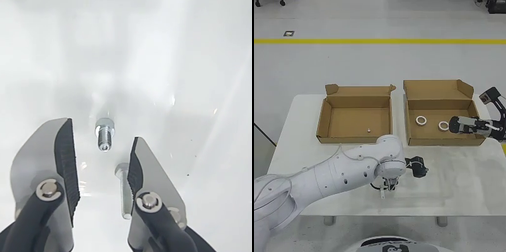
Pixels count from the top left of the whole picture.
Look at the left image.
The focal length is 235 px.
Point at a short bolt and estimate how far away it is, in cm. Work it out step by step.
Location: (104, 131)
Endpoints: (104, 117), (104, 151)
Size in pixels = 151 - 117 = 34 px
Physical size: about 2.1 cm
Distance from the camera = focal length * physical size / size in pixels = 235 * 2.1 / 34 = 14.5 cm
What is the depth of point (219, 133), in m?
0.149
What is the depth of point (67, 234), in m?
0.089
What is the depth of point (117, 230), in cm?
23.0
